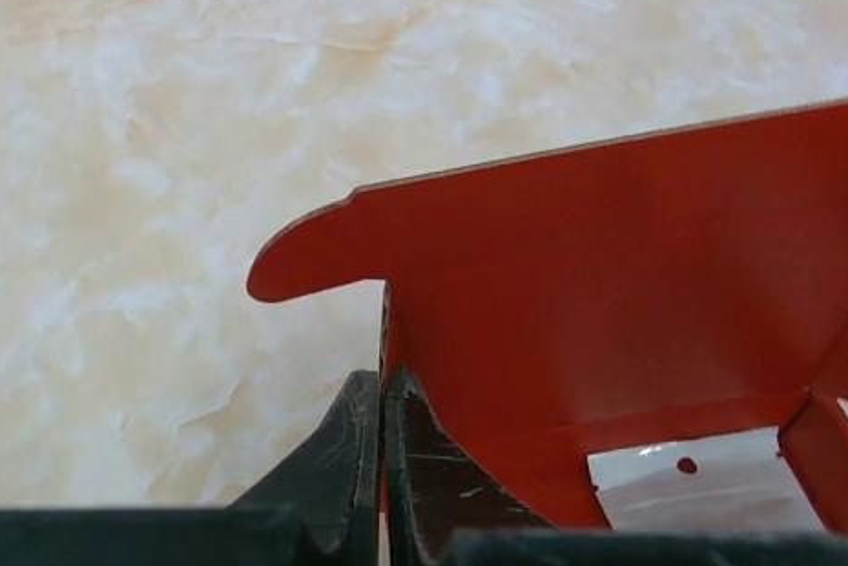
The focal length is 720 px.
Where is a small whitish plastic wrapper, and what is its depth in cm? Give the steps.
Location: (721, 482)
Opposite edges: (593, 480), (794, 480)
Apparent size = 794 − 593 = 201 px
True size ≈ 6.1 cm
Distance from the camera = focal length × true size ÷ apparent size = 720 × 6.1 ÷ 201 = 21.9 cm
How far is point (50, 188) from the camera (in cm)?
28.3
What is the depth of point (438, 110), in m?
0.307
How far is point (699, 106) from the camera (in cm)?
31.2
